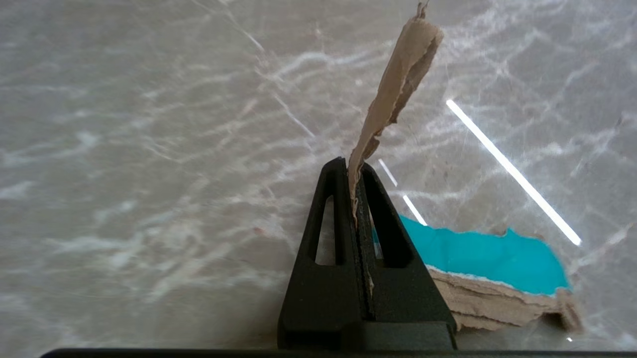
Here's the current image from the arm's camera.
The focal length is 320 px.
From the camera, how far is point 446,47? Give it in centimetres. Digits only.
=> 21.8
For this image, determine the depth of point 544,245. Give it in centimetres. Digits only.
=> 14.4
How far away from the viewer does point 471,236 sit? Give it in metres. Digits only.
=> 0.142
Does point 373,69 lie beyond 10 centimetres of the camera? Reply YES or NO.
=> YES
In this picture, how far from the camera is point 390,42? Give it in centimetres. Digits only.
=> 22.1
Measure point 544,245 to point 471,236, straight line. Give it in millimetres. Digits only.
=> 34
